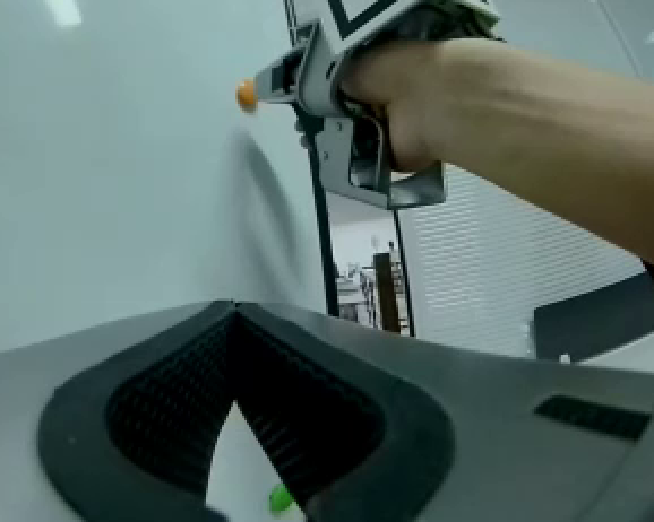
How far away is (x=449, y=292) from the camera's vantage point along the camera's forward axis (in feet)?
4.600

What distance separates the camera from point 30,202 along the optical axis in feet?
0.531

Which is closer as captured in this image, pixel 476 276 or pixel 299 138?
pixel 299 138

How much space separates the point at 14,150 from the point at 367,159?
227 millimetres

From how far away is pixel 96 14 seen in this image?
0.583ft

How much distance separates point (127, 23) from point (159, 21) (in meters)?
0.035

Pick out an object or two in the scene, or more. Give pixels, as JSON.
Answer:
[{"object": "orange magnet", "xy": [245, 96]}]

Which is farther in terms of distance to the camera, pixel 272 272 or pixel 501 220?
pixel 501 220

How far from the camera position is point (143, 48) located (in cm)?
21.7

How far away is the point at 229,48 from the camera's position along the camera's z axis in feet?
0.978

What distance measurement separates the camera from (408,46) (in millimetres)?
162

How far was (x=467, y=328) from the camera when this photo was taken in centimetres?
141.5

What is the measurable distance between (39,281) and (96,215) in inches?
2.29

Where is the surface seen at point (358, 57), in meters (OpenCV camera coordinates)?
(0.023, -0.111, 0.172)

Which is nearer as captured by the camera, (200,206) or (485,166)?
(485,166)

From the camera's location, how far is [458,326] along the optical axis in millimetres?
1414

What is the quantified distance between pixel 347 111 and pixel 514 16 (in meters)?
1.717

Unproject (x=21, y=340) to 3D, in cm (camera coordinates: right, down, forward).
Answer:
(-17.5, 6.4, 16.4)
